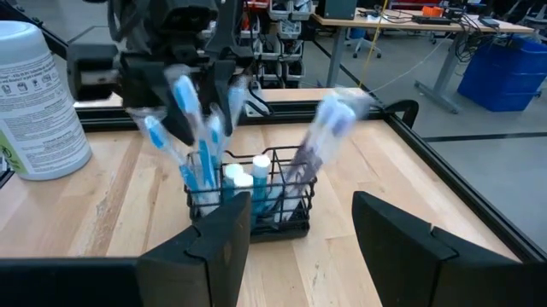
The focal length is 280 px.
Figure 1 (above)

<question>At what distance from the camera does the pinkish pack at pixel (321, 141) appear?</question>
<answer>1.0 feet</answer>
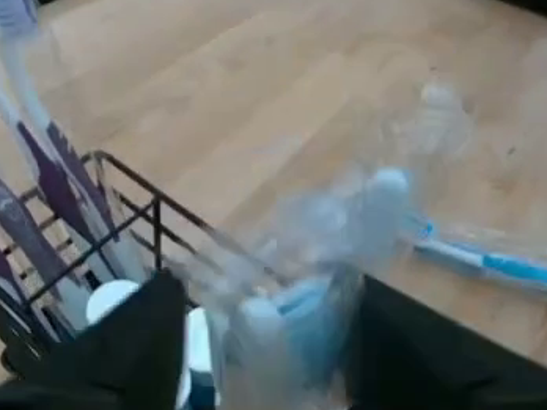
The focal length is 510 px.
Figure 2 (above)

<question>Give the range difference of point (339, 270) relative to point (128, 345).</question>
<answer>0.1 feet</answer>
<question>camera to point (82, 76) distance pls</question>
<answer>1.3 feet</answer>
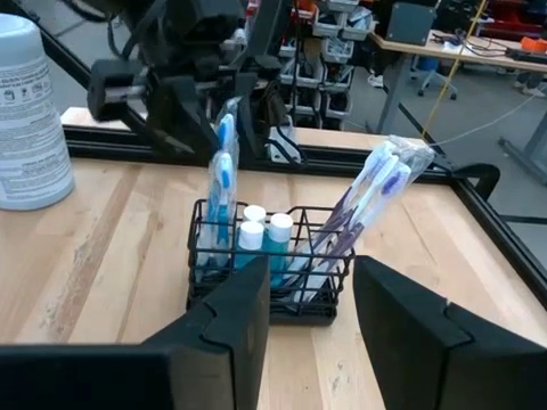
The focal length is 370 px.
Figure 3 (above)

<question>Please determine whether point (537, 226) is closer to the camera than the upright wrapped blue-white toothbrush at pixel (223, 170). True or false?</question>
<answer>false</answer>
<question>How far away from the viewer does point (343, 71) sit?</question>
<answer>6.9 feet</answer>
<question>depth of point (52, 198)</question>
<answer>1.6 feet</answer>
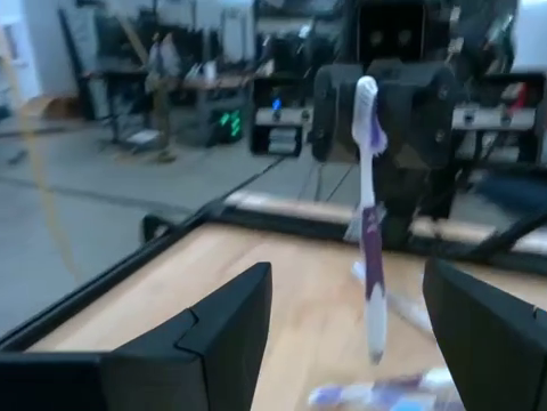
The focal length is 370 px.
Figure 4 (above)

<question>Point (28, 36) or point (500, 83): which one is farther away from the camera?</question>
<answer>point (28, 36)</answer>
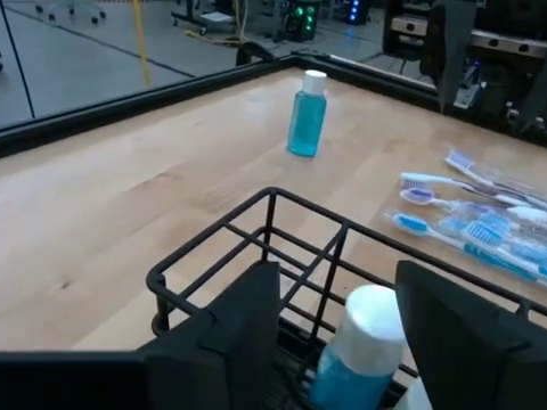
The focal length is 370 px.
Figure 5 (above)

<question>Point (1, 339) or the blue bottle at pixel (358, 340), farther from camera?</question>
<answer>point (1, 339)</answer>
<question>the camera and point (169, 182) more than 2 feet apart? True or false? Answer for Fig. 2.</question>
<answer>false</answer>
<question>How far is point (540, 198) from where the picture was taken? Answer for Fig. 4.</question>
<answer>5.3 feet</answer>
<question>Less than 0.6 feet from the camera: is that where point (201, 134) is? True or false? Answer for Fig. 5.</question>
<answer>false</answer>
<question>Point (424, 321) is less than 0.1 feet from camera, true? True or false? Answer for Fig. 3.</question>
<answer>false</answer>
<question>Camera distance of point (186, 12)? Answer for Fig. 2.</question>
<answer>1.6 feet</answer>
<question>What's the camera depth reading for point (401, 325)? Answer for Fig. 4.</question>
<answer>1.5 feet</answer>
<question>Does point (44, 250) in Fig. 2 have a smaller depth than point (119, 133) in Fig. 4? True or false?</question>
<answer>true</answer>
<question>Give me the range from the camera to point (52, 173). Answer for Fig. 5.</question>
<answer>1.1 feet</answer>
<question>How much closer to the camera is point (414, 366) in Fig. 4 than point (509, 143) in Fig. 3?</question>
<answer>8.3 feet</answer>
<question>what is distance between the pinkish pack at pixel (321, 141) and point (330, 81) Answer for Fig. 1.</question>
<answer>8.0 feet</answer>
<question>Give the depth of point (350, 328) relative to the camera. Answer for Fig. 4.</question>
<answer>1.4 feet</answer>
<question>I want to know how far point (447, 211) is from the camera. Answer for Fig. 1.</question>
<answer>1.4 feet</answer>
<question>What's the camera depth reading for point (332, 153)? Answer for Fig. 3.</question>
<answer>2.2 feet</answer>
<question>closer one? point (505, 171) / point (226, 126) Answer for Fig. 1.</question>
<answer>point (226, 126)</answer>
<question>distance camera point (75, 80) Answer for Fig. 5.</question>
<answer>9.3 feet</answer>
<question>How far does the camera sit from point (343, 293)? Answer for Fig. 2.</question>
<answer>0.3 feet</answer>
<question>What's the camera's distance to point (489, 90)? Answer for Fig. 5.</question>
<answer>1.9 feet</answer>
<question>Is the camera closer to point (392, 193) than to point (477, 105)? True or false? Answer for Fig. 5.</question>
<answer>true</answer>
